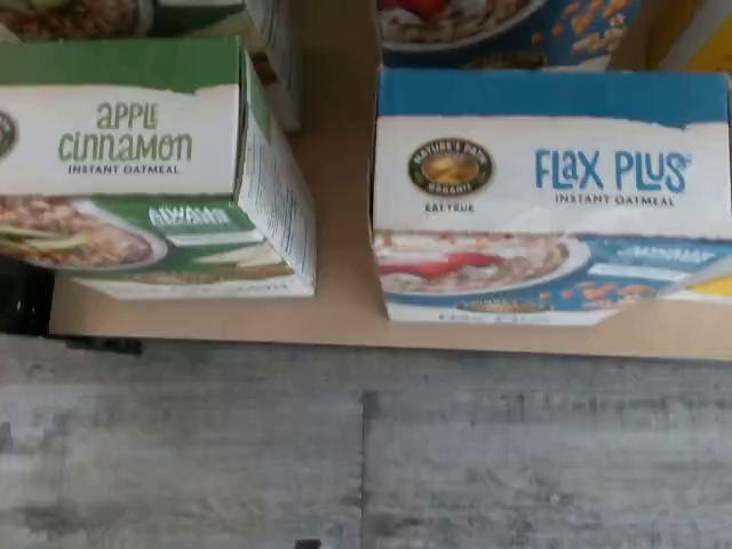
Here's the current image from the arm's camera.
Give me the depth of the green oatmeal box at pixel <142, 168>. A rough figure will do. 25cm
